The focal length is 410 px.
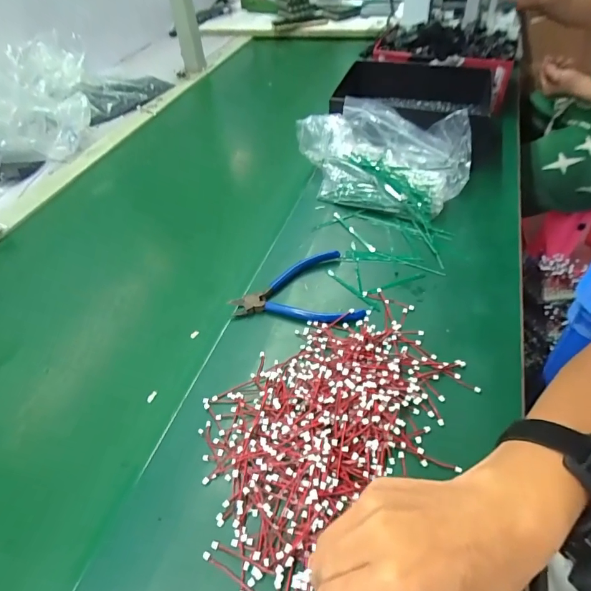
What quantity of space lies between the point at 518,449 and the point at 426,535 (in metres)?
0.093

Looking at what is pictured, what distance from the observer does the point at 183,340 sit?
38.52 inches

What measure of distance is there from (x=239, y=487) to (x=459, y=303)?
11.70 inches

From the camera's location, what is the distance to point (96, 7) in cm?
118.2

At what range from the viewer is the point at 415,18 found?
108.3cm

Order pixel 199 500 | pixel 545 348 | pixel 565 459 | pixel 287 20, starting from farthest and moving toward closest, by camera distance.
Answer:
pixel 287 20, pixel 545 348, pixel 199 500, pixel 565 459

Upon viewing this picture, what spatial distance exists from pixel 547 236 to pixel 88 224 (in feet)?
3.947

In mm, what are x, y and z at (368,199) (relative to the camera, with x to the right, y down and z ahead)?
(100, -132, 572)

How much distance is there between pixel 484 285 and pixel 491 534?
323 millimetres

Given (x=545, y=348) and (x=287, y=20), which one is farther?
(x=287, y=20)

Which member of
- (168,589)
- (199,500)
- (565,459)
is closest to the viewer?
(565,459)

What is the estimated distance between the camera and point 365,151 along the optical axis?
0.598 metres

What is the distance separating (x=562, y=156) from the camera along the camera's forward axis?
1001mm

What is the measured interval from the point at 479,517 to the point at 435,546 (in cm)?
3.1

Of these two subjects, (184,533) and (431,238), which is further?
(431,238)

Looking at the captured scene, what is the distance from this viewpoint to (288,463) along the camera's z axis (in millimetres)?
335

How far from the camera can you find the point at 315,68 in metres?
1.170

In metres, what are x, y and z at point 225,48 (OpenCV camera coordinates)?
(-0.204, -0.718, 1.205)

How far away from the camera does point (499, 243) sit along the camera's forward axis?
0.530 m

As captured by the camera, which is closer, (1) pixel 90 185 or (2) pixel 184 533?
(2) pixel 184 533

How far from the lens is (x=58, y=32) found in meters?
1.190

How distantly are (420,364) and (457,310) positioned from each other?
0.301 ft

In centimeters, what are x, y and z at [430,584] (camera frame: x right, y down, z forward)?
(6.0, 12.9, 18.5)
